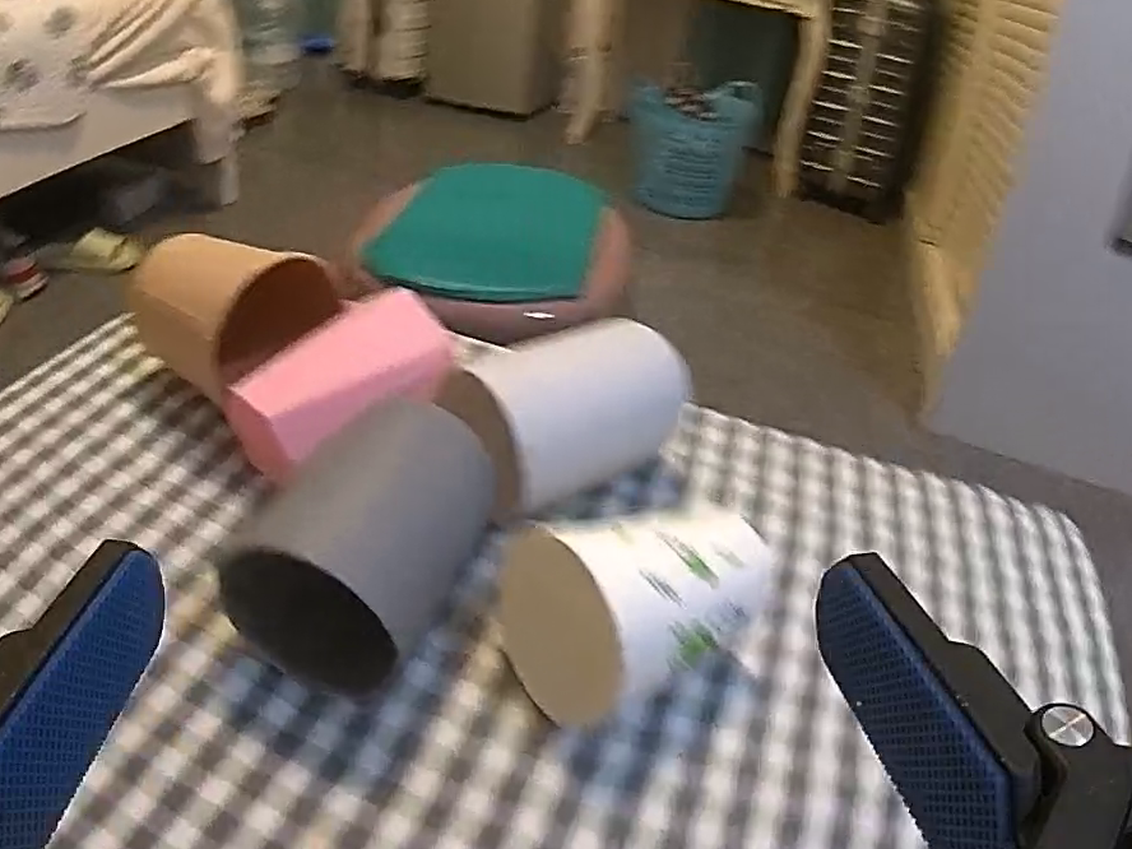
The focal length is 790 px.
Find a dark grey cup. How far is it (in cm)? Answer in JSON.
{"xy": [356, 565], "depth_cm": 22.0}
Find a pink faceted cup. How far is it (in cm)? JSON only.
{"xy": [337, 386], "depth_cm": 32.5}
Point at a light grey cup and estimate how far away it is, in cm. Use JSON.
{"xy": [579, 412], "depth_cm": 31.2}
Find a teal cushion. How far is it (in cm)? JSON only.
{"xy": [496, 246], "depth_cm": 67.2}
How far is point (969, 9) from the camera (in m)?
1.719
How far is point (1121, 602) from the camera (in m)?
0.921
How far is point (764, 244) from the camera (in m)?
1.981
